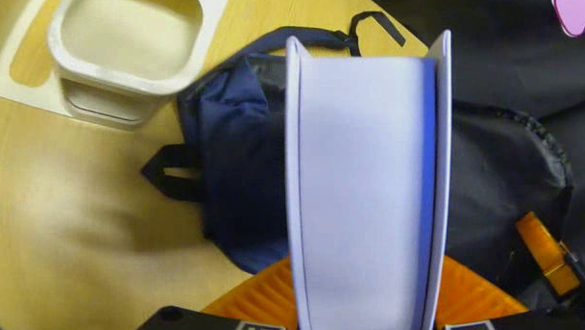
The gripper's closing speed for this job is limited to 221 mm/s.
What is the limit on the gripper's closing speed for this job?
The gripper's closing speed is limited to 221 mm/s.
the depth at the surface at (564, 215) (millimeters)?
I'd say 200 millimeters.
What's the z-distance of the surface at (167, 236) from the camera (millimeters)?
278 millimeters from the camera.
Along the viewing direction, how far away is the book located at (365, 194) (millimeters)?
The camera is 87 millimeters from the book located at (365, 194).
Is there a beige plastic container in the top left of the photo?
Yes, a beige plastic container is in the top left.
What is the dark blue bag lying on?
The dark blue bag is lying on a light wooden surface.
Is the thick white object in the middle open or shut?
It looks shut, with its two covers on either side of the white block.
